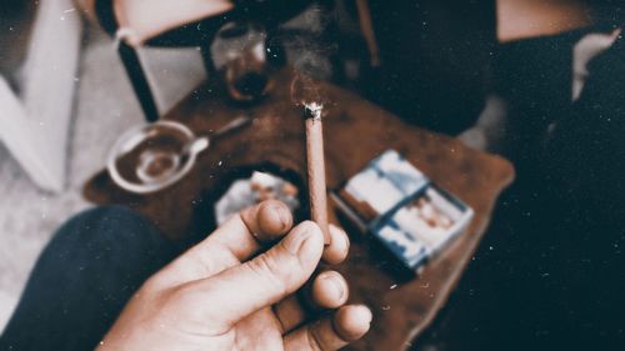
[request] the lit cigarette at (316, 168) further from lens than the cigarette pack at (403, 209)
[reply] no
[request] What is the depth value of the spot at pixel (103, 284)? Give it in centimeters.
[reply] The spot at pixel (103, 284) lies at roughly 50.8 cm from the camera.
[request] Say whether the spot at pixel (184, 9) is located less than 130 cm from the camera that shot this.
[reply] yes
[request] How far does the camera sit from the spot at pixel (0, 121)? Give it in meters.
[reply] Relative to the camera, the spot at pixel (0, 121) sits at a depth of 0.662 m.
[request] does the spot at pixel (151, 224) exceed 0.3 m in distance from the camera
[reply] yes
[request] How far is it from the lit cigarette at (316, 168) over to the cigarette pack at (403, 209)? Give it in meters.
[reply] The estimated distance from the cigarette pack at (403, 209) to the lit cigarette at (316, 168) is 0.152 m.
